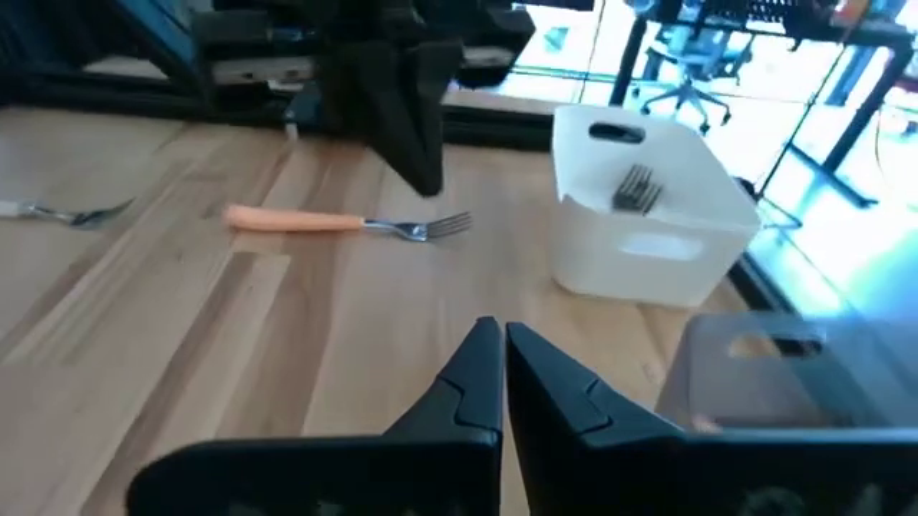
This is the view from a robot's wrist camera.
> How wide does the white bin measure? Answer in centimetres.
roughly 14.5 centimeters
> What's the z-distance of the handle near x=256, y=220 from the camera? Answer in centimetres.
roughly 37.6 centimeters
